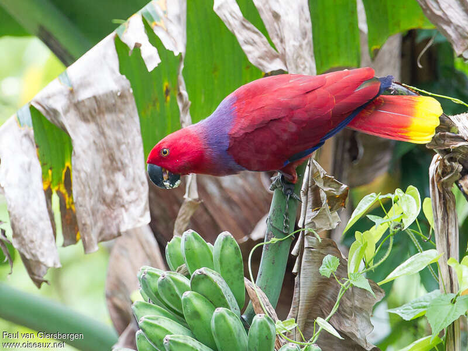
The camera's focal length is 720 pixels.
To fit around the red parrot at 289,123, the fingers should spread 12.4 cm.
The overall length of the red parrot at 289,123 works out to 34.0 cm.
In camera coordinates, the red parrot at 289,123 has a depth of 83.3 cm.
